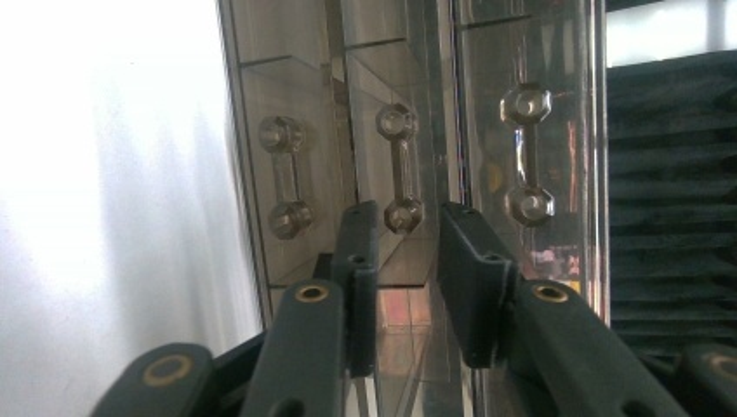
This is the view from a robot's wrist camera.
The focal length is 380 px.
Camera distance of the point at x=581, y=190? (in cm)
9.9 cm
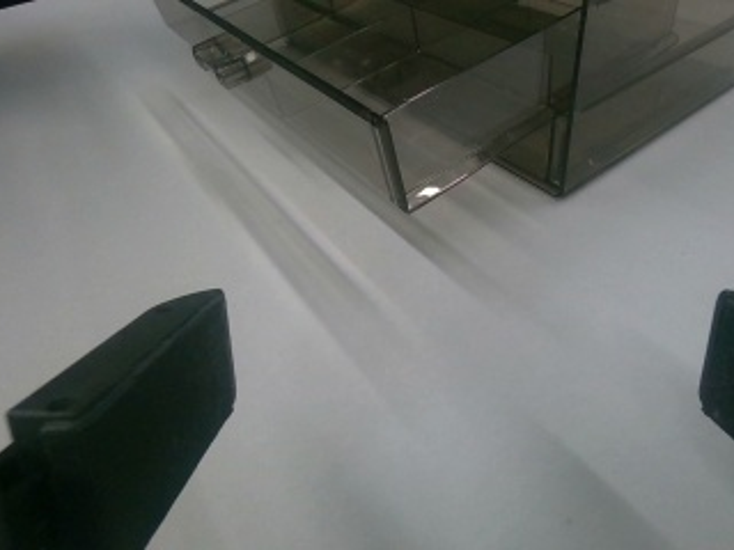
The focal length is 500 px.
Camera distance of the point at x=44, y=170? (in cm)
26.1 cm
